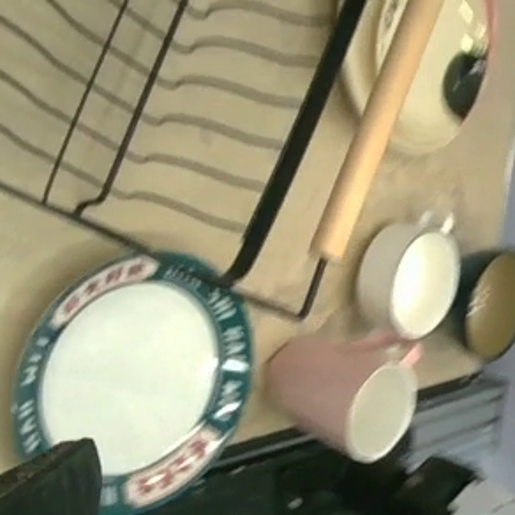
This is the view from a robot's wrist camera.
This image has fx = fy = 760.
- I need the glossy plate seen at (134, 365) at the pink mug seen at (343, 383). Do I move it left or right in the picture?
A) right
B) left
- A
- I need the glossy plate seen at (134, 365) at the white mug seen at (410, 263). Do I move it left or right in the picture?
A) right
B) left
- A
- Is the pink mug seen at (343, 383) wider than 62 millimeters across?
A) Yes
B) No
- A
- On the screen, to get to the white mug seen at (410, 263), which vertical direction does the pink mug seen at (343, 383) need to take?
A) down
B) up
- B
